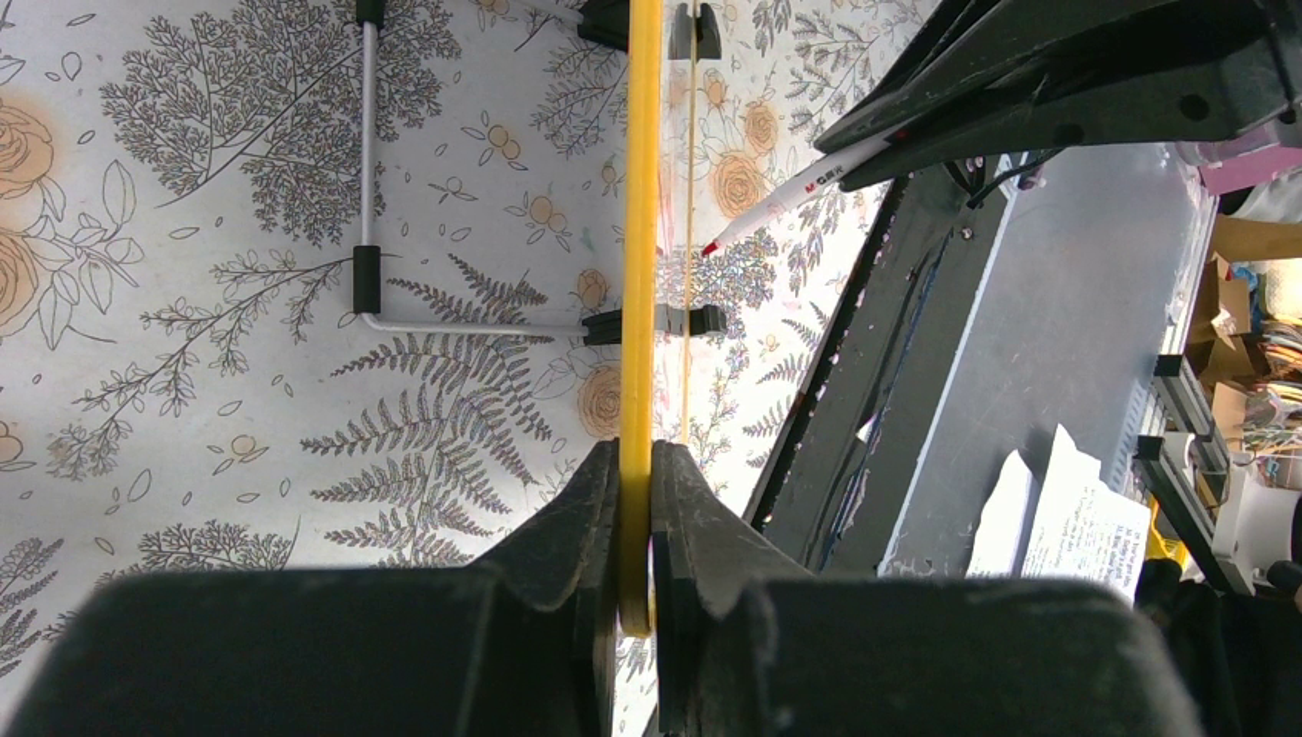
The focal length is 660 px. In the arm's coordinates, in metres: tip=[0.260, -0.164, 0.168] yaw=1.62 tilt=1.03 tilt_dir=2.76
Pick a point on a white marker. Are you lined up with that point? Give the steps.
White marker: at (783, 192)
Where the gripper would land if lowered straight down: (431, 424)
Offset right in the picture ≈ 0.095 m
Offset up in the picture ≈ 0.089 m
Picture right, in the arm's axes = (cos(yaw), sin(yaw)) = (cos(1.62), sin(1.62)) = (-0.049, 0.999)
Picture up, in the arm's axes = (-sin(yaw), cos(yaw)) = (-0.999, -0.049)
Move = offset right · picture right + offset up · picture up = 0.095 · (-0.049, 0.999) + 0.089 · (-0.999, -0.049) = (-0.094, 0.091) m
New position = tip + move = (0.260, -0.164) + (-0.094, 0.091) = (0.166, -0.073) m
Distance to move = √((-0.094)² + 0.091²) = 0.131 m
Lined up (within 0.02 m)? 0.131 ≥ 0.02, so no
